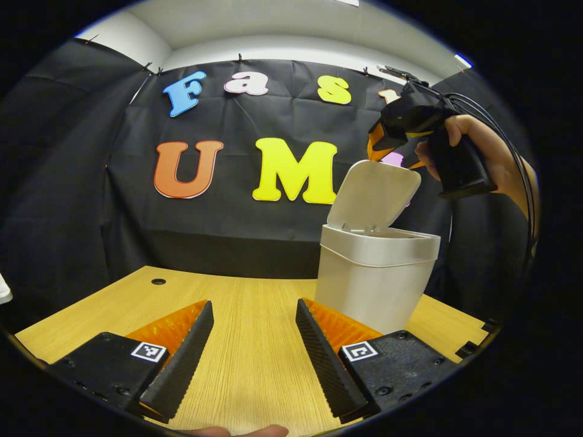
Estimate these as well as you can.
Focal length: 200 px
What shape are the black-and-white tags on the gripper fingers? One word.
Square
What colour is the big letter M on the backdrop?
The letter M is yellow.
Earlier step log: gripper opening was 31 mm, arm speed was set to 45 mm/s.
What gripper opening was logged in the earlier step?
The logged gripper opening was 31 mm.
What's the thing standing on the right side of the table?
It's a small white bin with its lid open.
Guess how far the spot at (284, 175) is from the lens. Report lengths in cm.
Roughly 72.9 cm.
